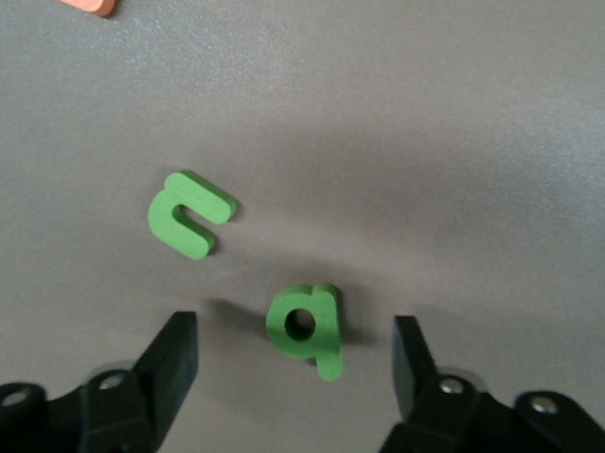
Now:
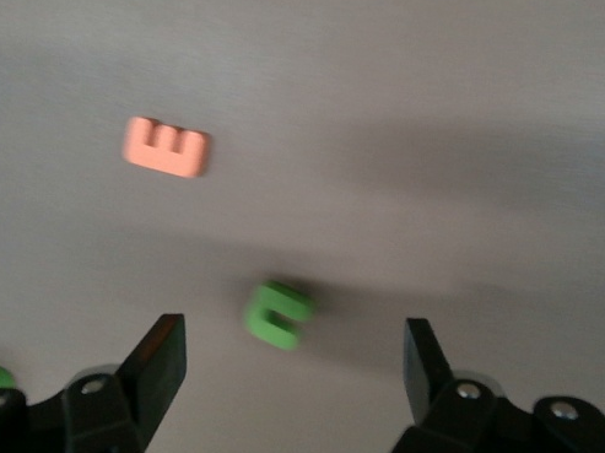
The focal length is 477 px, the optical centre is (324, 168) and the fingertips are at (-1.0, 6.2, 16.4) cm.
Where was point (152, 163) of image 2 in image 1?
out of view
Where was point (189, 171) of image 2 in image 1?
[96, 5]
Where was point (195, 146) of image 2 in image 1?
out of view
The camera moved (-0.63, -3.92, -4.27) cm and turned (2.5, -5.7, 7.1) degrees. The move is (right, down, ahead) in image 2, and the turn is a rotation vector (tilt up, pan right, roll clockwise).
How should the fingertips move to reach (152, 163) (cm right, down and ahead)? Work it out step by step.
Same point in image 1: out of view, so can't triangulate
Depth by eye ≈ 20.4 cm
Right of the camera = (x − centre x) × depth / focal length = (152 − 324) × 20.4 / 477 = -7.4 cm
Down from the camera = (y − centre y) × depth / focal length = (163 − 168) × 20.4 / 477 = -0.2 cm
Offset = (right, down, depth) − fingertips = (-7.4, -0.2, 20.4) − (-1.0, 6.2, 16.4) = (-6.4, -6.4, 4.0) cm
Between the fingers? no
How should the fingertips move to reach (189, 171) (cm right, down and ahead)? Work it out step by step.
Same point in image 1: (96, 5)
Lens distortion: small
Corrected for the turn = (96, 5) rotated by (-2.5, 5.7, -7.1) degrees = (138, 59)
Shift in y = 59 − 171 = -112 px
Pixels from centre = 59 − 168 = -109 px
Depth = (focal length × move down − pixels from centre × move ahead) / shift = (477 × (-3.92) − (-109) × (-4.27)) / (-112) = (-1869.84 − 465.43) / (-112) = -2335.27 / (-112) = 20.9 cm
Right of the camera = (x − centre x) × depth / focal length = (189 − 324) × 20.9 / 477 = -5.9 cm
Down from the camera = (y − centre y) × depth / focal length = (171 − 168) × 20.9 / 477 = 0.1 cm
Offset = (right, down, depth) − fingertips = (-5.9, 0.1, 20.9) − (-1.0, 6.2, 16.4) = (-4.9, -6.1, 4.5) cm
Between the fingers? no
